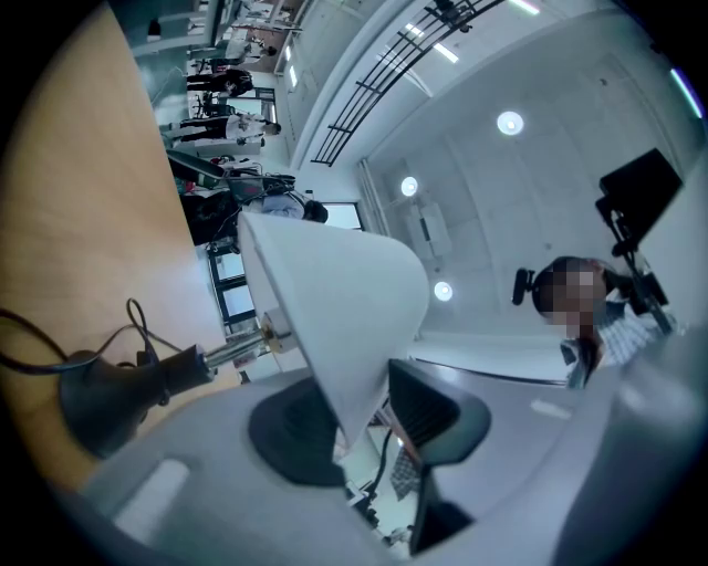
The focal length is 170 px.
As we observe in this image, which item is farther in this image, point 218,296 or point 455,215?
point 455,215

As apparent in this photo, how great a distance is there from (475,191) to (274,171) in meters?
4.772

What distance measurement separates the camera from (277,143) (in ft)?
10.574

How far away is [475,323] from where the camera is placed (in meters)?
3.921

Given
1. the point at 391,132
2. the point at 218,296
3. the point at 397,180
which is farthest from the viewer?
the point at 397,180

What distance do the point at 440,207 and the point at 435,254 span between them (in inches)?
51.49

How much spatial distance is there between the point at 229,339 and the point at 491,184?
20.489ft

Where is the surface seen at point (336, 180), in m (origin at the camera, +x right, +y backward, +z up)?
(-0.669, -4.219, 2.820)

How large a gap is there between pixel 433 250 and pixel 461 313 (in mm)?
1934

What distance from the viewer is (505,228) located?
2.993 m

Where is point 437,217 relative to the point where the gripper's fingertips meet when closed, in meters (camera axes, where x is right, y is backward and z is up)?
(1.957, -3.794, 1.703)

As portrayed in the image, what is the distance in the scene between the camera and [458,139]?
10.073 feet

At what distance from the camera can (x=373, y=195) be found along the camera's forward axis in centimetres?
439.7

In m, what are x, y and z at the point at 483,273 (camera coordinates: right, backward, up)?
(3.035, -3.567, 0.192)

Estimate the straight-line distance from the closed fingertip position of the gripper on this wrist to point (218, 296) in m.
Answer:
3.814

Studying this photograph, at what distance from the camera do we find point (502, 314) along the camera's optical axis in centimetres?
332.6

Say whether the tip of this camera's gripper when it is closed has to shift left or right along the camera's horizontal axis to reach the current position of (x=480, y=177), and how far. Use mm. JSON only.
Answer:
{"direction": "right", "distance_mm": 2831}

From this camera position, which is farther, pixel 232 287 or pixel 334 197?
pixel 334 197

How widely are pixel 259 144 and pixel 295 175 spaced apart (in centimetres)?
112.1

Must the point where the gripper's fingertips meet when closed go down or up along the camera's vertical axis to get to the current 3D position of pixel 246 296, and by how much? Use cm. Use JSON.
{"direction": "down", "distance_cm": 26.4}

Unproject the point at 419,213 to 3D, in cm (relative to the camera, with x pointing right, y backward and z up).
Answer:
(157.6, -414.2, 180.9)

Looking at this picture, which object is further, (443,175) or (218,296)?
(443,175)

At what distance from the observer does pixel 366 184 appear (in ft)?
14.600

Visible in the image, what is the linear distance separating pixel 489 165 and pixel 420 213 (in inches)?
82.98

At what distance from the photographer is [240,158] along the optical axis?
266.9cm

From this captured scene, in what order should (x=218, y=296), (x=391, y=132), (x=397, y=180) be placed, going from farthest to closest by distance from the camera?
1. (x=397, y=180)
2. (x=391, y=132)
3. (x=218, y=296)

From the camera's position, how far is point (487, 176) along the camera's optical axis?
293.9 cm
